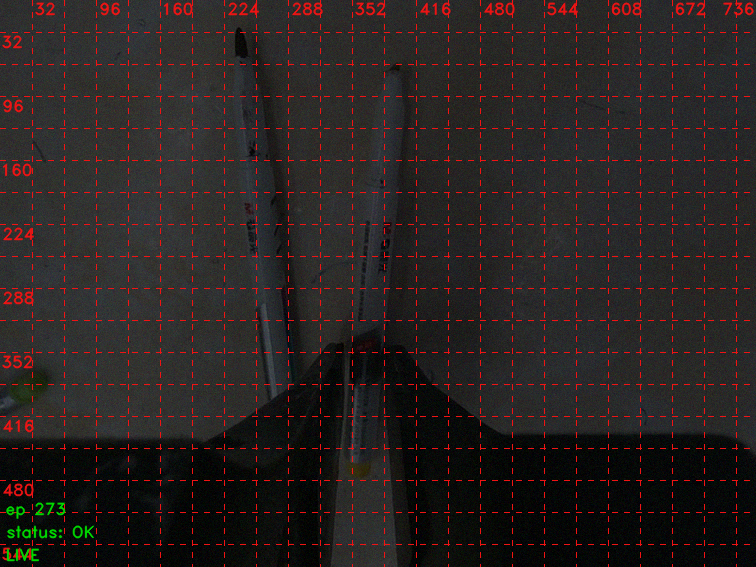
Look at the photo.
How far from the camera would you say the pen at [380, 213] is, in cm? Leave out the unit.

13.1

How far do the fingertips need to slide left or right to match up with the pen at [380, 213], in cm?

0.5 right

